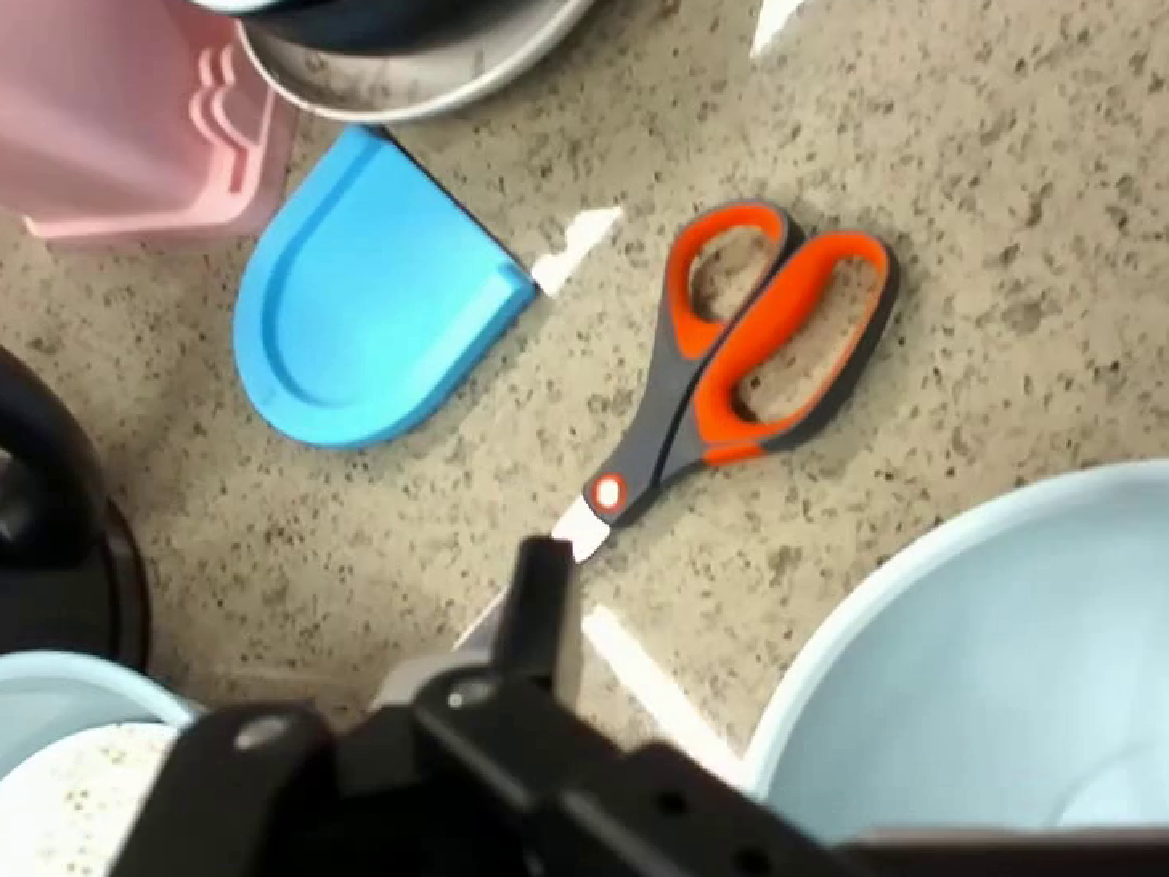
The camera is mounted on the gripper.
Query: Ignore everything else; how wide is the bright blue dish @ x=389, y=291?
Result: 10.1 cm
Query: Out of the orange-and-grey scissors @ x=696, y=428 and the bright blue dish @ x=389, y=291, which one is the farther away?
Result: the bright blue dish
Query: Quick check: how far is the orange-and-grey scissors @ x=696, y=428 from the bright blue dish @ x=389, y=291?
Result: 13.8 cm
